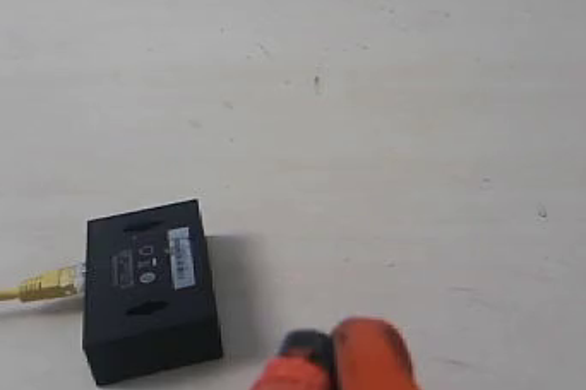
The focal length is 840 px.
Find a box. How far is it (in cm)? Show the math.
Location: (149, 288)
Edge pixels: (82, 306), (213, 279)
Size in the image = √((213 - 82)² + (306 - 279)²) = 134 px
True size ≈ 5.5 cm
Distance = focal length · true size / size in the image = 840 · 5.5 / 134 = 34.5 cm
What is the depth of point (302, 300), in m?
0.379
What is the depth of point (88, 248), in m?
0.385
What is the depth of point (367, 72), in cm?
54.5
